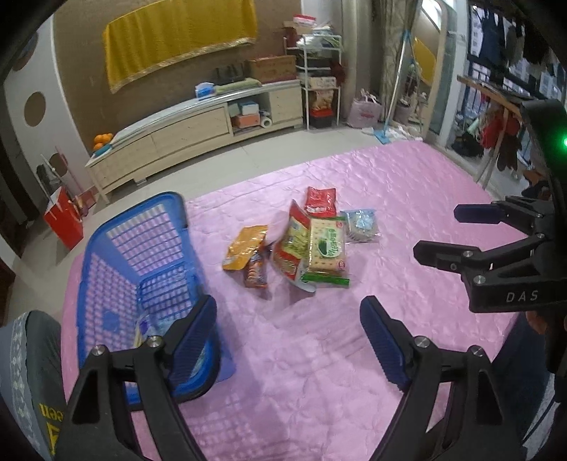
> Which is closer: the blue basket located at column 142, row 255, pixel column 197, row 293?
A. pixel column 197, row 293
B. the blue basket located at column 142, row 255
A.
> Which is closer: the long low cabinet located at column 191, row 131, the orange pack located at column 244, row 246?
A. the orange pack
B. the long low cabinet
A.
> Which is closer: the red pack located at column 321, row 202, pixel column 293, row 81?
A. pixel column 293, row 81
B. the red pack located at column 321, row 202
B.
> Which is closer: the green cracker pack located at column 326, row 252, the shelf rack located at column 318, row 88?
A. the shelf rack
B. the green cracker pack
B.
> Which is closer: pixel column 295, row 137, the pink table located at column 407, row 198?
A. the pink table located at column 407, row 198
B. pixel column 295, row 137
A.
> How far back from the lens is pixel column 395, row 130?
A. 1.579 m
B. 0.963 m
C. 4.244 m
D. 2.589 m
A.
